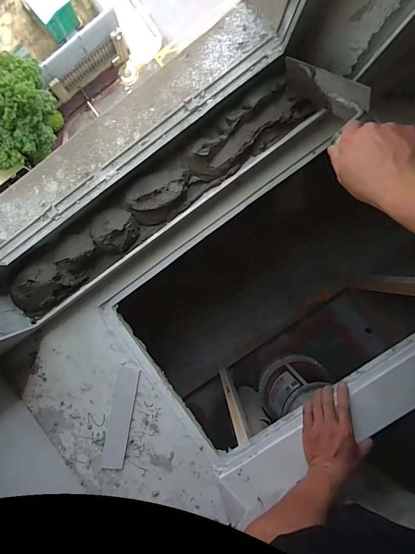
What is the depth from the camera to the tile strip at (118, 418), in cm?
71.2
